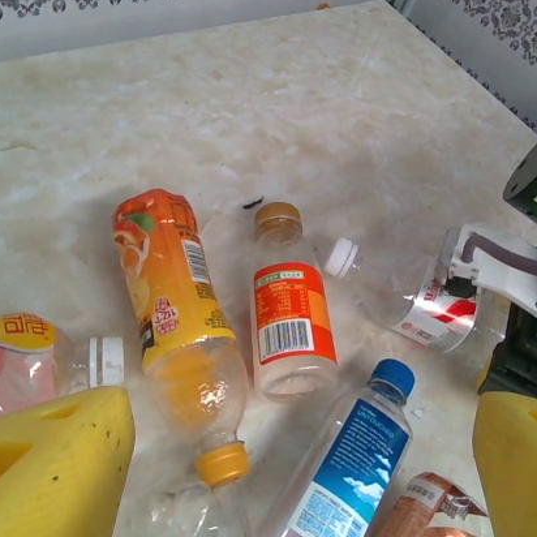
**Question:** In a left-right flipped copy of this picture, which side would the brown-capped bottle at (290, 322) be on relative to the orange bottle at (172, 303), left or right?
A: left
B: right
**Answer:** A: left

**Question:** If the gripper ignored the item closer to the image's bottom edge, which of the blue-labelled bottle at (348, 452) or the red label at (455, 314) would it pick?
A: the red label
B: the blue-labelled bottle
**Answer:** A: the red label

**Question:** Looking from the camera, where would a wedge on the brown-capped bottle at (290, 322) stop it from drifting sideways into the orange bottle at (172, 303), right or left?
A: left
B: right
**Answer:** A: left

**Question:** Which way would a fan aimed from the red label at (455, 314) at the blue-labelled bottle at (348, 452) push the air, left or right as seen by the camera?
A: right
B: left
**Answer:** B: left

**Question:** If the blue-labelled bottle at (348, 452) were packed so it is in the same image column as the red label at (455, 314), would that mean pushing it left?
A: no
B: yes
**Answer:** A: no

